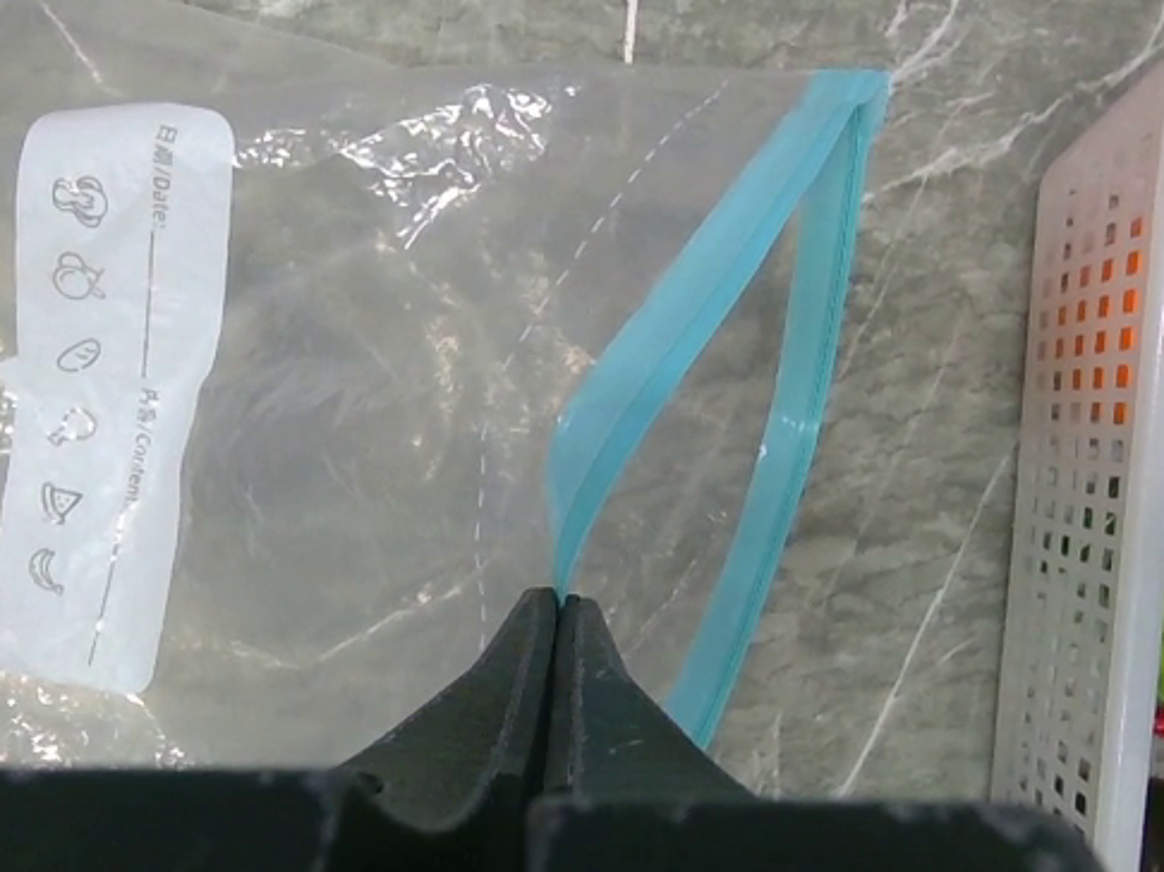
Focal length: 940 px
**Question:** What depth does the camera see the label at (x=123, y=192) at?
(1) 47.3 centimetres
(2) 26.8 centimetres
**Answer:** (2) 26.8 centimetres

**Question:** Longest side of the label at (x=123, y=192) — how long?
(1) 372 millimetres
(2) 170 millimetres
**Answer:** (2) 170 millimetres

